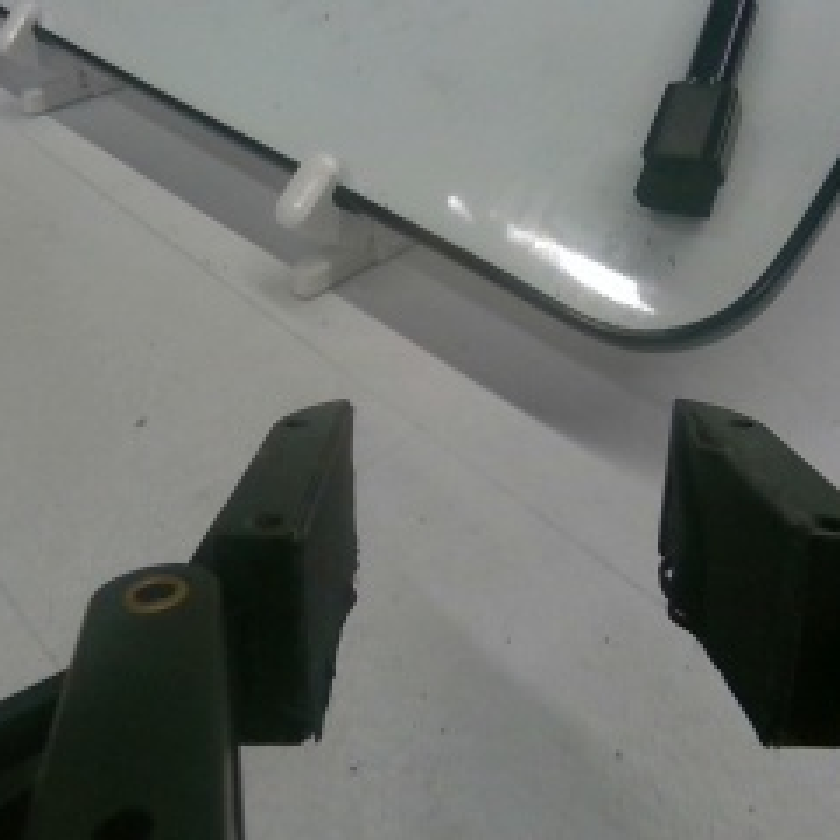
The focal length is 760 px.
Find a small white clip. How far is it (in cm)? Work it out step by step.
Pixel: (358, 243)
Endpoints: (299, 168), (354, 273)
Size in pixels = √((354 − 299)² + (273 − 168)²) = 119 px
True size ≈ 3.5 cm
Depth = focal length × true size ÷ size in pixels = 760 × 3.5 ÷ 119 = 22.4 cm
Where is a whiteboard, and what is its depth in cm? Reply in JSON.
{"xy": [477, 103], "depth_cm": 19.0}
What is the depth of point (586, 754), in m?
0.14
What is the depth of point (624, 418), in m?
0.19
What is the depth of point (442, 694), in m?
0.14
